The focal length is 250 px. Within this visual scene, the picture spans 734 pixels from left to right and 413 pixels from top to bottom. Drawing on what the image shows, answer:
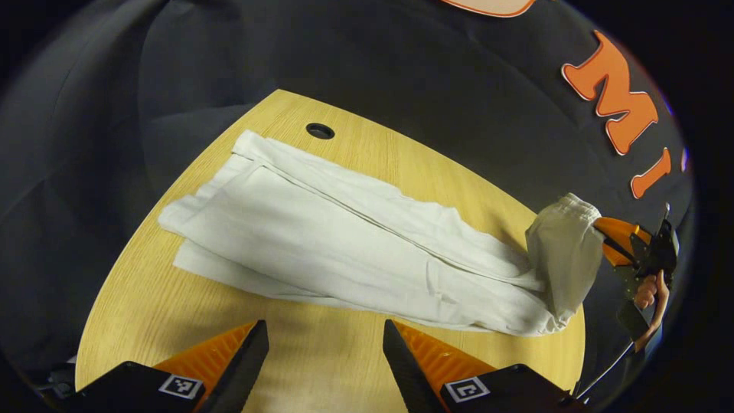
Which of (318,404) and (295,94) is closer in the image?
(318,404)

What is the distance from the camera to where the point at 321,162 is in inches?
11.12

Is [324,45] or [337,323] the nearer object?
[337,323]

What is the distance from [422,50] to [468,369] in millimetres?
414

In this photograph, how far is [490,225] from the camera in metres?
0.37

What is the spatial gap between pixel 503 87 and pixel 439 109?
0.426 feet

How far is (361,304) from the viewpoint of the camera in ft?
0.59

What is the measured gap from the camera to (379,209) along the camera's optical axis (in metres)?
0.26

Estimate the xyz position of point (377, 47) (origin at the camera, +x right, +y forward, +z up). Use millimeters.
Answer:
(29, 302, 277)

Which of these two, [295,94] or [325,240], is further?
[295,94]

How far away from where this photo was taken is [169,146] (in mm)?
332

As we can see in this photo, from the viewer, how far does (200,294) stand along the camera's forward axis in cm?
12.9

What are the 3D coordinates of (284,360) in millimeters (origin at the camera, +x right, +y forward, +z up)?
(-51, 126, -117)

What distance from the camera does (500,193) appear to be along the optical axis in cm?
49.2

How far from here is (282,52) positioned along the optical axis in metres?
0.31

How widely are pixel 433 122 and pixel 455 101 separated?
0.199ft

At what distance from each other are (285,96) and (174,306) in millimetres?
416

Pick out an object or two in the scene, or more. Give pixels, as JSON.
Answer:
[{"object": "elastic waist", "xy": [565, 250]}]
